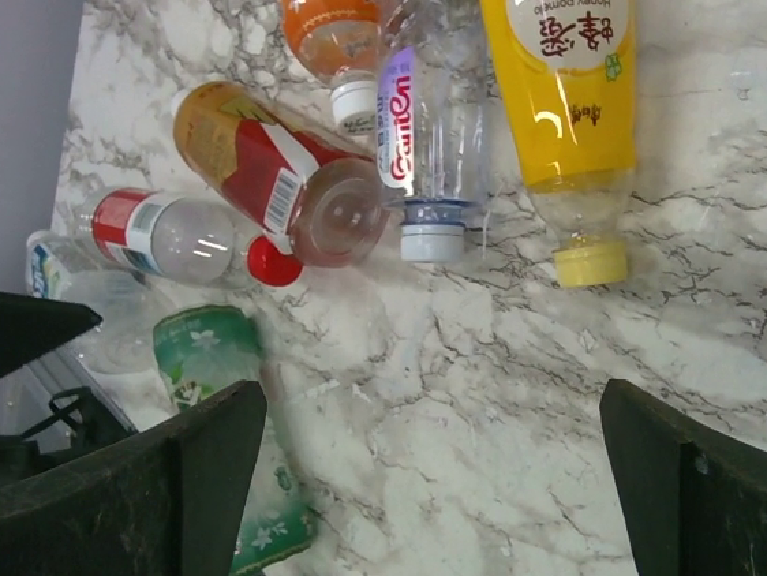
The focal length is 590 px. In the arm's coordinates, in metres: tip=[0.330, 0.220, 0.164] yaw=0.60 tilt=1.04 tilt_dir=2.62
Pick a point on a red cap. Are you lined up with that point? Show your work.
Red cap: at (276, 269)
Going straight down, the gripper lands at: (635, 359)
Gap right in the picture ≈ -0.205 m
Gap up in the picture ≈ 0.051 m
Picture right, in the arm's axes = (cos(yaw), sin(yaw)) = (cos(0.60), sin(0.60)) = (0.825, 0.565)
Picture up, in the arm's axes = (-sin(yaw), cos(yaw)) = (-0.565, 0.825)
Move = gap right × picture right + gap up × picture up = -0.205 × (0.825, 0.565) + 0.051 × (-0.565, 0.825) = (-0.198, -0.074) m
Target = tip + move = (0.330, 0.220) + (-0.198, -0.074) = (0.132, 0.146) m
Length of the move = √((-0.198)² + (-0.074)²) = 0.211 m
Lined up (within 0.02 m)? 0.211 ≥ 0.02, so no
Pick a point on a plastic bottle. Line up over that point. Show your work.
Plastic bottle: at (433, 74)
Going straight down, the gripper lands at: (635, 359)
Gap right in the picture ≈ -0.074 m
Gap up in the picture ≈ 0.132 m
Picture right, in the arm's axes = (cos(yaw), sin(yaw)) = (cos(0.60), sin(0.60)) = (0.825, 0.565)
Picture up, in the arm's axes = (-sin(yaw), cos(yaw)) = (-0.565, 0.825)
Move = gap right × picture right + gap up × picture up = -0.074 × (0.825, 0.565) + 0.132 × (-0.565, 0.825) = (-0.136, 0.067) m
Target = tip + move = (0.330, 0.220) + (-0.136, 0.067) = (0.194, 0.287) m
Length of the move = √((-0.136)² + 0.067²) = 0.152 m
Lined up already (within 0.02 m)? 0.152 ≥ 0.02, so no
